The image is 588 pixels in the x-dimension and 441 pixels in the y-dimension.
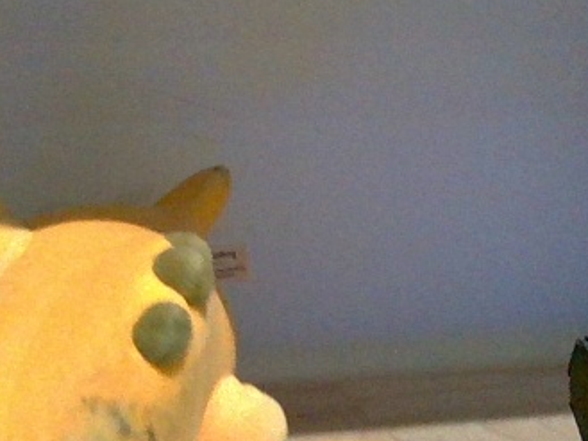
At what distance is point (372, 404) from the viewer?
1.521ft

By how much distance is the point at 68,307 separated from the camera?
236 millimetres

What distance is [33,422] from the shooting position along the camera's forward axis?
20.1cm

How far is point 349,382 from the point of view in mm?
505

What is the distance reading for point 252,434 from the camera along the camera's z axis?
1.135 feet

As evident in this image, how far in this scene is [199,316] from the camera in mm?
244

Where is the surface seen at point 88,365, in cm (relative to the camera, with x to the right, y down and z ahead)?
(-6.4, 4.5, 21.6)

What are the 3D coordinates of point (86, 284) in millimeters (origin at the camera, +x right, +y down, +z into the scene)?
(-73, 23, 246)

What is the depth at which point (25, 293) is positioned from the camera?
247 mm

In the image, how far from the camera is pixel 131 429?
208mm

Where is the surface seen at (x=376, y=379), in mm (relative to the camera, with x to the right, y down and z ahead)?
(57, 111, 511)

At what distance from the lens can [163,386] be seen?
0.222 m
